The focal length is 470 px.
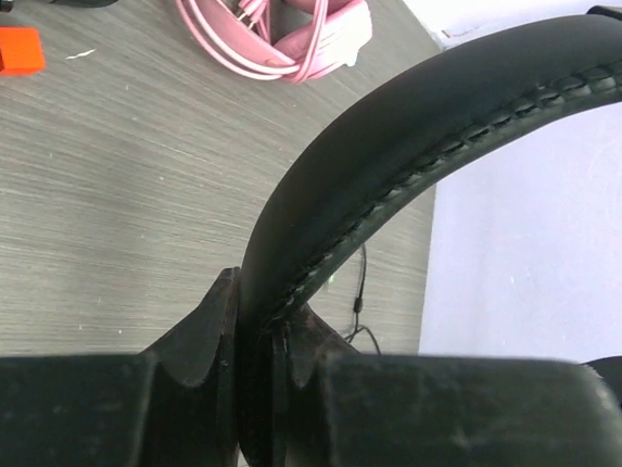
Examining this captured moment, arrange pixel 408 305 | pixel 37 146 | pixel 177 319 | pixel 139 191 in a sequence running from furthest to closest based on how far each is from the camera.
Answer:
pixel 408 305 > pixel 177 319 > pixel 139 191 > pixel 37 146

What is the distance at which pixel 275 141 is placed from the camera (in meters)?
0.512

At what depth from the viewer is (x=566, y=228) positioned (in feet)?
2.539

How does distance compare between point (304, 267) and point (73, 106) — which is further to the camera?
point (73, 106)

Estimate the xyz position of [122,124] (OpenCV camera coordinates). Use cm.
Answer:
(-15.1, -8.7, 35.9)

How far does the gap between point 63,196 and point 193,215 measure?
0.123 metres

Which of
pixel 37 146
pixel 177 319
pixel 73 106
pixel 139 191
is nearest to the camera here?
pixel 37 146

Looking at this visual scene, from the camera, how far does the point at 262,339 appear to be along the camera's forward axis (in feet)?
0.300

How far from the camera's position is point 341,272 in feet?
2.062

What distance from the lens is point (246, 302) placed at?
0.306 ft

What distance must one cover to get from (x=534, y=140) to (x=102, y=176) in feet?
2.384

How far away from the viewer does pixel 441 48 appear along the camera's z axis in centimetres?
88.9

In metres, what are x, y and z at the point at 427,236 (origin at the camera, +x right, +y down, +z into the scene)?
(0.202, 0.004, 0.855)

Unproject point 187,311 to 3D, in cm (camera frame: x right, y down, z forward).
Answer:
(-11.3, 7.1, 41.9)

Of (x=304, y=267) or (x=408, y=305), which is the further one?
(x=408, y=305)

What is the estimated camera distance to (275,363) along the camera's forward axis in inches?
3.45

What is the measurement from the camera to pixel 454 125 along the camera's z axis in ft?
0.256

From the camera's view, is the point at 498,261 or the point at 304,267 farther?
the point at 498,261

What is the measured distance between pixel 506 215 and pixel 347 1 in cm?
51.4

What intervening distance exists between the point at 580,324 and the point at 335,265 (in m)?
0.771

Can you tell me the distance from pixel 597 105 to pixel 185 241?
0.372 m

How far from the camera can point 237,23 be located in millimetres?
391

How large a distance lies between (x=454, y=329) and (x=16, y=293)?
706 mm
